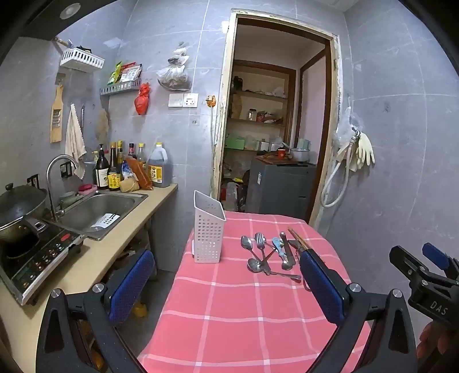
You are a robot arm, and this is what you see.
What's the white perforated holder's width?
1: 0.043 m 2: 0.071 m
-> 2
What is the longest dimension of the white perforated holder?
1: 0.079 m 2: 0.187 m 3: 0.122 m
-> 2
